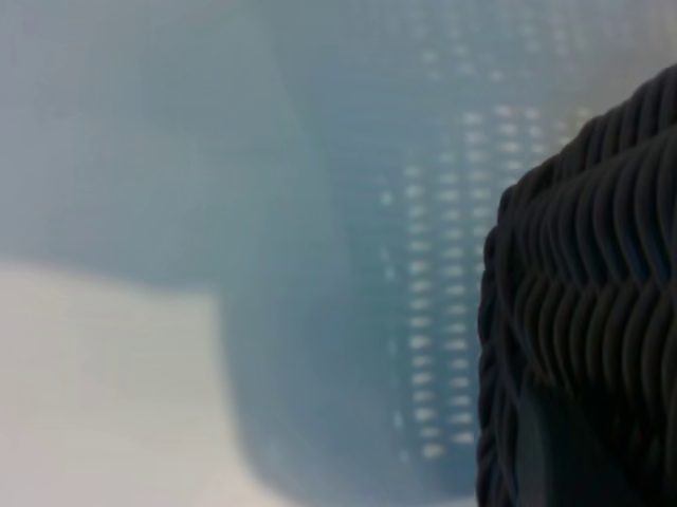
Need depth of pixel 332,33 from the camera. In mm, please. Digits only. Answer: 209
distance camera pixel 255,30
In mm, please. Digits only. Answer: 200
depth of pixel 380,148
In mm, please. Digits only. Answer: 211
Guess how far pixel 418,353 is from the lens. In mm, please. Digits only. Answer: 211
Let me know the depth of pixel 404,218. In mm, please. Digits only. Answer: 213
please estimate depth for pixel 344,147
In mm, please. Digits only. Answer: 207
